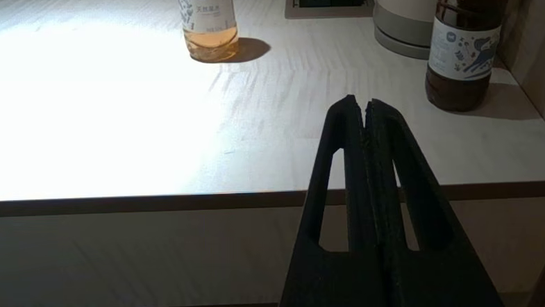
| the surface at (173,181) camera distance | 0.405 m |
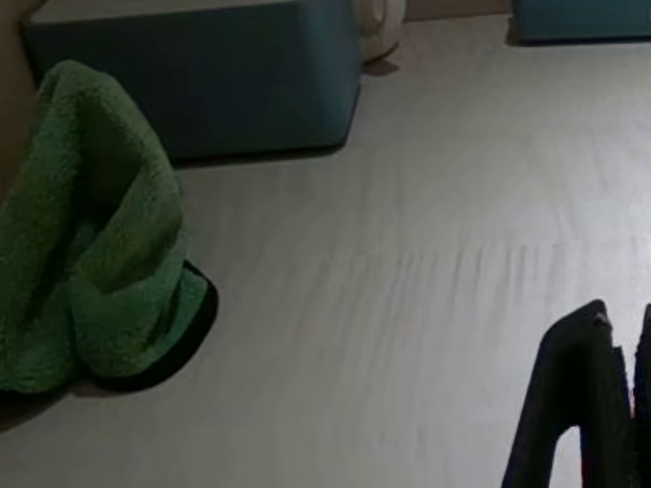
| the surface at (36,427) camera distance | 0.455 m |
